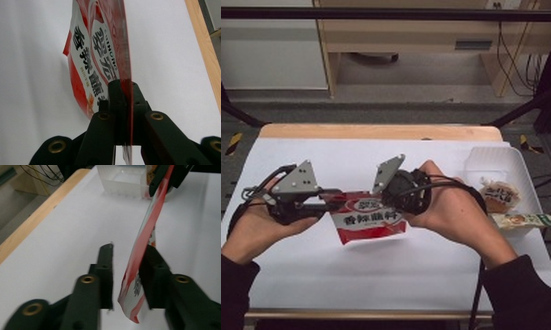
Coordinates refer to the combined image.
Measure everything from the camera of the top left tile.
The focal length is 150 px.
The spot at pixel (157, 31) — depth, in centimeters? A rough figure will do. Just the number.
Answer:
38
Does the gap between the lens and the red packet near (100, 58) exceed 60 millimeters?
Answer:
yep
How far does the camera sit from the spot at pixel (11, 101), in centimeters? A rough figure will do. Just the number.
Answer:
24
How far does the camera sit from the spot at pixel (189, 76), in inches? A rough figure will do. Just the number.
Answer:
15
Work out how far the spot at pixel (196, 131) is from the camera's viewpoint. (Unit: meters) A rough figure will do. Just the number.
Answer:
0.35
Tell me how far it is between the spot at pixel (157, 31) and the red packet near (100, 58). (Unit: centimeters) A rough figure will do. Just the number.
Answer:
29
